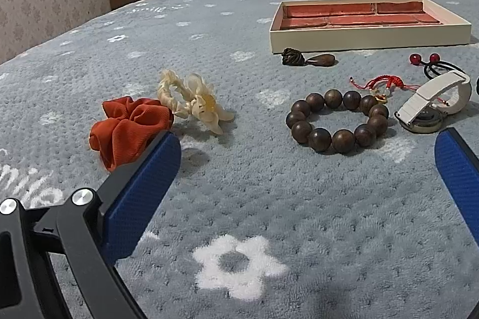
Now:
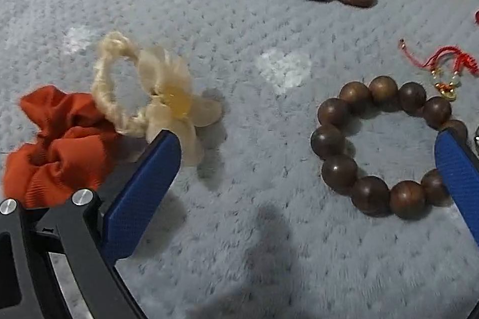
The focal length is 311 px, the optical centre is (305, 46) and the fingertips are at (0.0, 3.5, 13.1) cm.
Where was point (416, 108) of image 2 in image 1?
[356, 107]
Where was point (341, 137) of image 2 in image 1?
[304, 117]
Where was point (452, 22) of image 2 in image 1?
[392, 65]
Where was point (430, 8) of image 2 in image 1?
[377, 61]
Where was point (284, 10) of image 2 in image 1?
[274, 71]
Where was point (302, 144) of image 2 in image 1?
[282, 127]
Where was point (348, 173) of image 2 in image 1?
[307, 130]
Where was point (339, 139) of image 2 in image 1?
[302, 117]
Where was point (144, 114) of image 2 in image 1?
[190, 105]
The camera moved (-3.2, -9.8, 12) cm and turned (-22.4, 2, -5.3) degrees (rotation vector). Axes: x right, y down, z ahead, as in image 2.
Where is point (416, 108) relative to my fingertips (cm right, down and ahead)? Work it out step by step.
Match in image 1: (356, 107)
Lens distortion: small
Corrected for the turn = (356, 107) rotated by (22.4, -2, 5.3) degrees = (345, -12)
Disparity in y = -12 - 108 = -120 px
Pixels from centre = -12 - 46 = -58 px
Depth = (focal length × move down - pixels from centre × move ahead) / disparity = (311 × (-9.8) - (-58) × 12) / (-120) = (-3047.8 - (-696)) / (-120) = -2351.8 / (-120) = 19.6 cm
Right of the camera ≈ 7.4 cm
Down from the camera ≈ 4.2 cm
Offset = (right, down, depth) - fingertips = (7.4, 4.2, 19.6) - (0.0, 3.5, 13.1) = (7.4, 0.7, 6.5) cm
Between the fingers? no
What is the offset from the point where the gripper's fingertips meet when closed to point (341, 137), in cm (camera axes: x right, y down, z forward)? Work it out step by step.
Match in image 1: (304, 117)
Lens distortion: small
Corrected for the turn = (304, 117) rotated by (22.4, -2, 5.3) degrees = (292, -7)
Disparity in y = -7 - 137 = -144 px
Pixels from centre = -7 - 46 = -53 px
Depth = (focal length × move down - pixels from centre × move ahead) / disparity = (311 × (-9.8) - (-53) × 12) / (-144) = (-3047.8 - (-636)) / (-144) = -2411.8 / (-144) = 16.7 cm
Right of the camera ≈ 2.0 cm
Down from the camera ≈ 5.1 cm
Offset = (right, down, depth) - fingertips = (2.0, 5.1, 16.7) - (0.0, 3.5, 13.1) = (2.0, 1.6, 3.6) cm
Between the fingers? no
